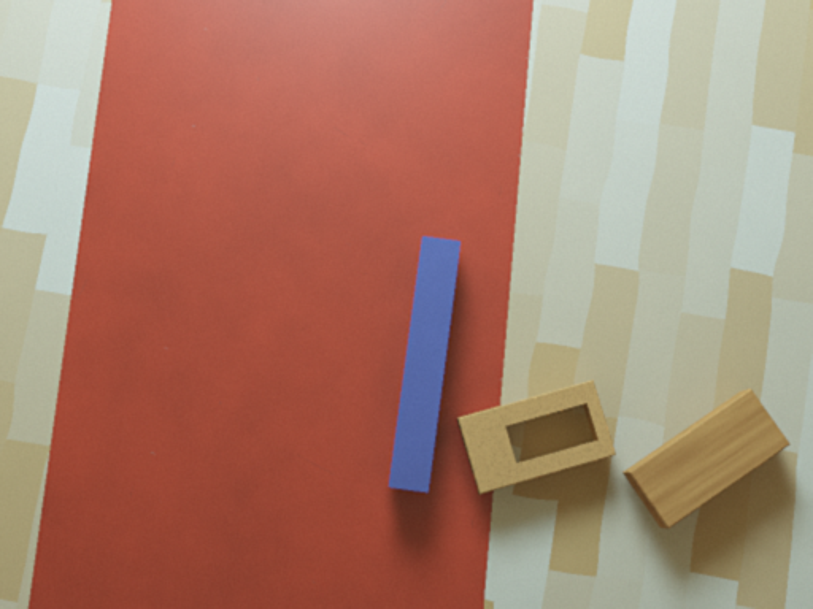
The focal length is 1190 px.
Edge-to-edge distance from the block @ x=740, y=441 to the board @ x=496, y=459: 0.009 m
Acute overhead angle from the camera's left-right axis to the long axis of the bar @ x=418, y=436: 82 deg
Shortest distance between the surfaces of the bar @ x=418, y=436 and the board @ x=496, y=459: 0.009 m
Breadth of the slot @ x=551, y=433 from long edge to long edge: 0.017 m
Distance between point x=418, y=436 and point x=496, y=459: 0.036 m
